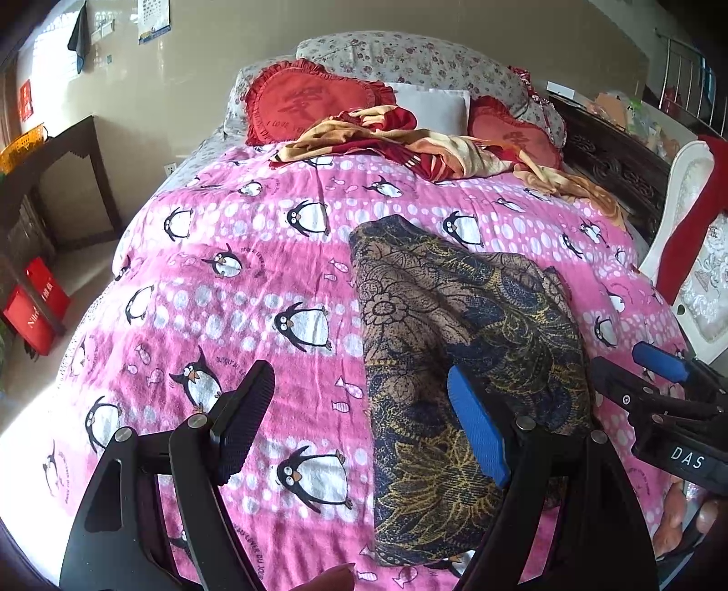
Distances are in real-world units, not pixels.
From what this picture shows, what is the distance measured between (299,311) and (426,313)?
0.389ft

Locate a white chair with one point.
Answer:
(713, 280)

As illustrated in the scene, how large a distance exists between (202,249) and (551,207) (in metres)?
0.52

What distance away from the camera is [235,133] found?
29.42 inches

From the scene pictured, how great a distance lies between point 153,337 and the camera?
0.21m

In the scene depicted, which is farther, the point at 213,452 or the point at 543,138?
the point at 543,138

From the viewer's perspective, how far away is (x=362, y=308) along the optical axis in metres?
0.22

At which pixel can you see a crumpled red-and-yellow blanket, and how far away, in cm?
(410,146), 41.5 cm

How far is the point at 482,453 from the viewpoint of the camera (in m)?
0.07

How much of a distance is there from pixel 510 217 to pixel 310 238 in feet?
0.85

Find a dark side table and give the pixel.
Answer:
(103,182)

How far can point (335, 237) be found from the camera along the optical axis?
1.017 feet

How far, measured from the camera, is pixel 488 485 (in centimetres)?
13.5

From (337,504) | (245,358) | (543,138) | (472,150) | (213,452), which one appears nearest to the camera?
(213,452)

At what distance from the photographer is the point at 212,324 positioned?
230mm

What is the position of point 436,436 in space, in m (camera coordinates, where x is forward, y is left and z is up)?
(0.153, -0.047, -0.085)

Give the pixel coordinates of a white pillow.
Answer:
[437, 107]

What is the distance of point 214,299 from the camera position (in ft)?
0.80

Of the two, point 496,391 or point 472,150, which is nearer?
point 496,391

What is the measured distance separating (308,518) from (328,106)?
81.2cm

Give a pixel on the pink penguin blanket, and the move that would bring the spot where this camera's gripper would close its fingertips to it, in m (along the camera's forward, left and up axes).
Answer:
[255, 282], offset (0.135, 0.104, 0.050)

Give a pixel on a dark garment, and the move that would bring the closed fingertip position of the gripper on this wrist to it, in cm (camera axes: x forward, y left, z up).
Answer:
[455, 318], offset (7.8, -7.4, 1.8)

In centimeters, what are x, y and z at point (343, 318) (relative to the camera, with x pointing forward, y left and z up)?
(26.0, 1.6, -1.9)
